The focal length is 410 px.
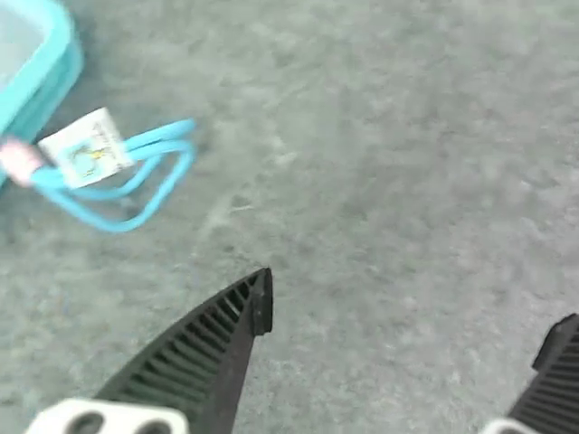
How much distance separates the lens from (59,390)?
0.736ft

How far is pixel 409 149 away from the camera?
0.866 ft

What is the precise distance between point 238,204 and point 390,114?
0.11 metres

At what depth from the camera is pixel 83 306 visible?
0.743ft

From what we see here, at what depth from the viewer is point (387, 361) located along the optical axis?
263 mm

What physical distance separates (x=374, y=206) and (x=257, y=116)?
9.2 cm

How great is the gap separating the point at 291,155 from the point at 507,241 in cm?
15.8

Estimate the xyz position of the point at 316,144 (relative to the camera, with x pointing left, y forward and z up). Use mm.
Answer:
(-11, 252, 45)

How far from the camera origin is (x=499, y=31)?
27.7 centimetres

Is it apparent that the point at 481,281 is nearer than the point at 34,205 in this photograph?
No

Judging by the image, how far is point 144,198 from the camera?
0.761 ft

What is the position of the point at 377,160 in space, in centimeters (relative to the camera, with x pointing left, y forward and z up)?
(-5.1, 26.0, 3.6)

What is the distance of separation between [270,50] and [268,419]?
224 mm

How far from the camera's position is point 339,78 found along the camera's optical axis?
0.838 ft

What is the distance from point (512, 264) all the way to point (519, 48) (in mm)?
148

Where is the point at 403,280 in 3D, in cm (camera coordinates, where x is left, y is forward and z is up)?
(-6.9, 26.3, -4.1)

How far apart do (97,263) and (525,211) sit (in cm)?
27.4

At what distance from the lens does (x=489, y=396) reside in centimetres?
27.8

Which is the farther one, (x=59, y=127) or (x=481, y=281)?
(x=481, y=281)

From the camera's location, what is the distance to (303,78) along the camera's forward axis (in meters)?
0.25
